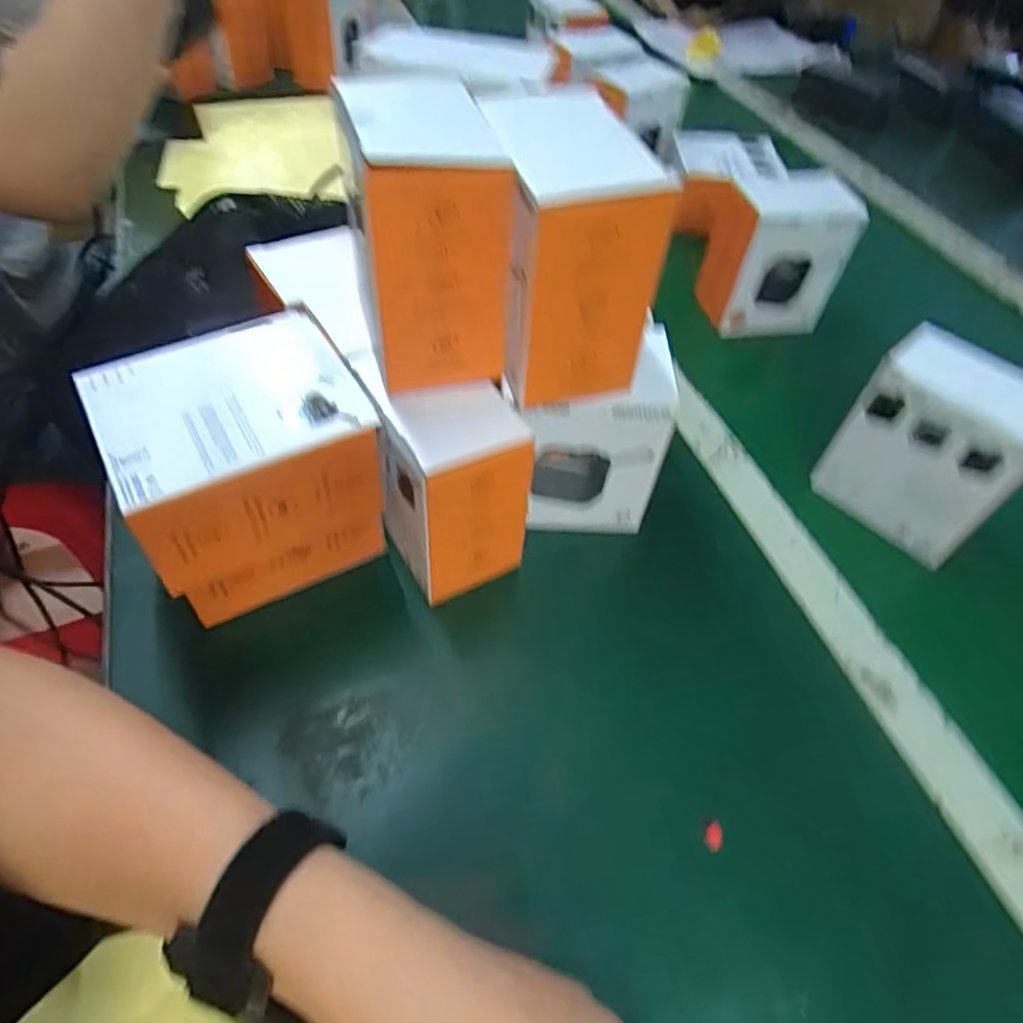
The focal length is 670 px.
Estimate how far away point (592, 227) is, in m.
0.31
